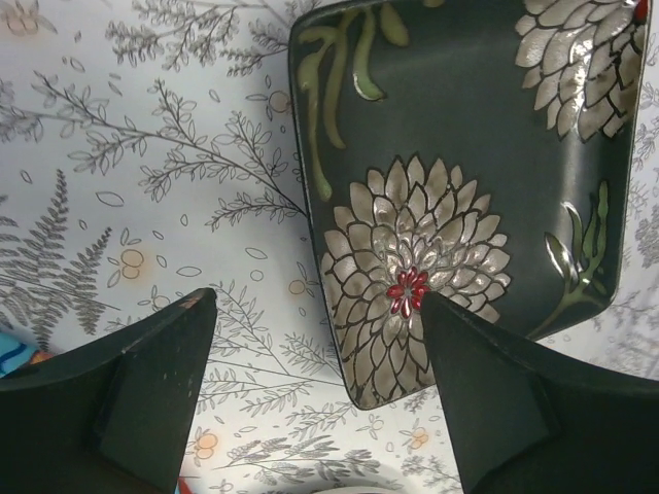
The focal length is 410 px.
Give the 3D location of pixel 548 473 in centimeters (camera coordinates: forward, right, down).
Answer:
(6.9, 4.0, 3.9)

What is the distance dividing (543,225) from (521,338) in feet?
0.562

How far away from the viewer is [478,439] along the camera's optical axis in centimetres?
9.6

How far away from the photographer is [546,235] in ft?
0.803

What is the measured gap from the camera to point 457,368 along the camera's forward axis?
11.0cm

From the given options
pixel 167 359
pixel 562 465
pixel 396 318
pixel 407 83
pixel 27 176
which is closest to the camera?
pixel 562 465

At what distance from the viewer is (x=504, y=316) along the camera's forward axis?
0.813ft

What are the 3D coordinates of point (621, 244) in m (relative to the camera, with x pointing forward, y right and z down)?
(0.245, 0.185, -0.004)

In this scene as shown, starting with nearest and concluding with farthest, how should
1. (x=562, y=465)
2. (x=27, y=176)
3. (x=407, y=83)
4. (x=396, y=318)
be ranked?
(x=562, y=465) → (x=27, y=176) → (x=407, y=83) → (x=396, y=318)

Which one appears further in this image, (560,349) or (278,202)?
(560,349)

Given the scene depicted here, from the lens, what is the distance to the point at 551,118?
0.718 ft

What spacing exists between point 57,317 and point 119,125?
0.282 feet

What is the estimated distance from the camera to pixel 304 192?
0.543 feet

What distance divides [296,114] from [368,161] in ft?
0.154

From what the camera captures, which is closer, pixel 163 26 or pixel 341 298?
pixel 163 26

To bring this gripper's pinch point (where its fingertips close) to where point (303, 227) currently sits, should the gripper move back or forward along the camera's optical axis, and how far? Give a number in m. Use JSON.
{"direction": "forward", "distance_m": 0.050}

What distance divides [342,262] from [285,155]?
0.184 ft

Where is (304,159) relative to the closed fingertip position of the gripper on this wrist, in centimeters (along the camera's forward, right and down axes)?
(1.1, -0.5, -5.4)

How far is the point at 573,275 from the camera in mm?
253

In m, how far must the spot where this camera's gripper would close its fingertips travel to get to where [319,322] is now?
0.073

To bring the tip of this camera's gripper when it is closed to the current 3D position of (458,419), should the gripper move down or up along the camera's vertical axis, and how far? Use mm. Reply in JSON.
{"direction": "down", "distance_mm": 28}

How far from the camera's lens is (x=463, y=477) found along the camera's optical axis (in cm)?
10.6

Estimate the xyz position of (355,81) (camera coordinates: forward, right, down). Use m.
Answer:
(0.170, 0.014, -0.071)

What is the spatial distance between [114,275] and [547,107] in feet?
0.764

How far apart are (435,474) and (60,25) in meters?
0.339

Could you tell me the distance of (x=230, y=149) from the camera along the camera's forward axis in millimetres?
176

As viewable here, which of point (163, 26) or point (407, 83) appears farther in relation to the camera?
point (407, 83)
